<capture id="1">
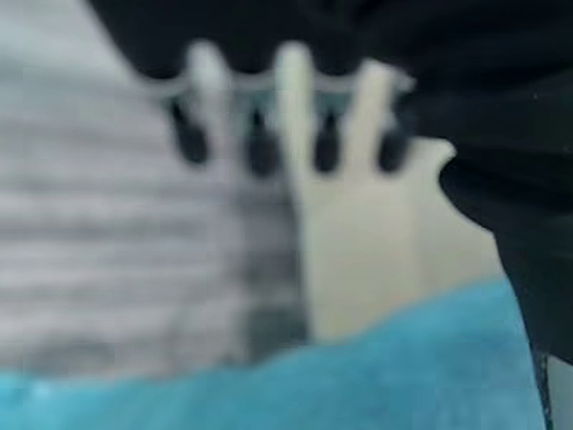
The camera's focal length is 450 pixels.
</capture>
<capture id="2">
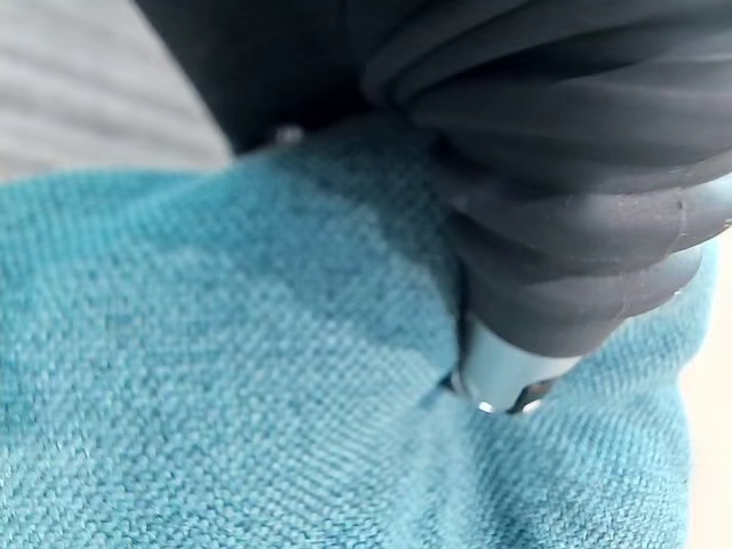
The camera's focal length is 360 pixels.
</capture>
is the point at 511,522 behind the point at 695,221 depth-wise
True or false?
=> True
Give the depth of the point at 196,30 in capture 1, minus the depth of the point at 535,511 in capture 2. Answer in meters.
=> 0.028 m
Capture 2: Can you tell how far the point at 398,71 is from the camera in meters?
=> Around 0.065 m
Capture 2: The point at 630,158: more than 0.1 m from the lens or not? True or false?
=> False
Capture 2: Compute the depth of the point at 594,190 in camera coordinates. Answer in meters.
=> Around 0.065 m
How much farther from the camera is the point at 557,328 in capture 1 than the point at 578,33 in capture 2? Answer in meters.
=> 0.034 m
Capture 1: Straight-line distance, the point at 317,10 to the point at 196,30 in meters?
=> Around 0.035 m
